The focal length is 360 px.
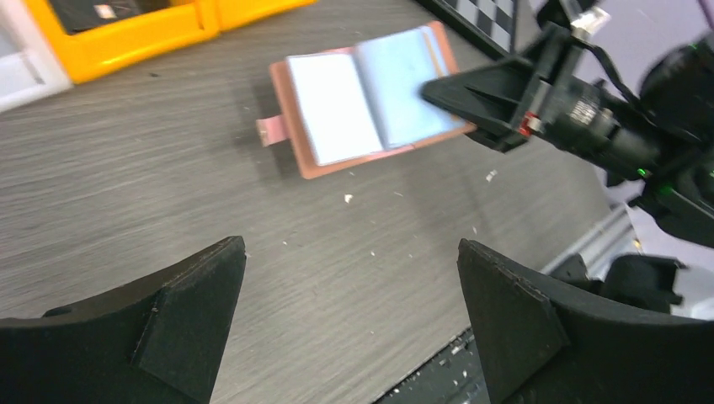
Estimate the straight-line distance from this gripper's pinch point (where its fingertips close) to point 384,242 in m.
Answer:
0.242

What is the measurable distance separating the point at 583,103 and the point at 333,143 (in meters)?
0.205

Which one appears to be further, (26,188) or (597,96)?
(597,96)

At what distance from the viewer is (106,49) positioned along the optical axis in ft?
0.833

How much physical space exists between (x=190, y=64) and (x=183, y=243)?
159mm

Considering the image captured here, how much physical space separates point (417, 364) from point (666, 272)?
0.937 ft

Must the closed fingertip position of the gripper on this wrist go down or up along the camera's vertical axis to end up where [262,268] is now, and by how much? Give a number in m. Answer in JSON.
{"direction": "down", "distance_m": 0.038}

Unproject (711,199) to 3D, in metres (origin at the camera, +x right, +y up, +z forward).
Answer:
(0.270, 0.002, 0.275)

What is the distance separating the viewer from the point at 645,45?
0.565 meters

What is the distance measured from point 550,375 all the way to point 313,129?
0.800 ft

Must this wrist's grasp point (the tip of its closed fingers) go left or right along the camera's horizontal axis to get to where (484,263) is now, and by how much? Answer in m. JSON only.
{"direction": "right", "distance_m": 0.045}

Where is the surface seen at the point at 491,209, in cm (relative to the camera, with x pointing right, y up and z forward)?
(18.0, -0.8, 48.6)

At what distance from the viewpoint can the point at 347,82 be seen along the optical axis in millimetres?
307

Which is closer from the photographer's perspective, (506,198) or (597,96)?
(597,96)

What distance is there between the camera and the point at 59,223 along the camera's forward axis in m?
0.251

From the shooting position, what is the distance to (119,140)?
0.923ft

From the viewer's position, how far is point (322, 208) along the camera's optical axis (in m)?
0.359

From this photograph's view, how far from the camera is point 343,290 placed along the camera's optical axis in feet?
1.154

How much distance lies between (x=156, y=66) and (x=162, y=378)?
297 mm

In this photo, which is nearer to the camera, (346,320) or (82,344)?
(82,344)

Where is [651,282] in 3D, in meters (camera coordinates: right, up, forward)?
(0.316, -0.085, 0.386)

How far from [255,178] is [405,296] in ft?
0.645

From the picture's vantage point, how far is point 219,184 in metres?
0.313

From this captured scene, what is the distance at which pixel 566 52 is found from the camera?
290 mm

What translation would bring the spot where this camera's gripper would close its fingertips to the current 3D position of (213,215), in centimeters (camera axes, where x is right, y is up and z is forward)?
(-11.8, 0.8, 15.6)

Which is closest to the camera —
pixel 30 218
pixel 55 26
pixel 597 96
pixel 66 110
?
pixel 55 26

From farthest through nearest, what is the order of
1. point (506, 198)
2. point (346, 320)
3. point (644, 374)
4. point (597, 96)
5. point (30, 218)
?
point (506, 198) → point (346, 320) → point (597, 96) → point (30, 218) → point (644, 374)
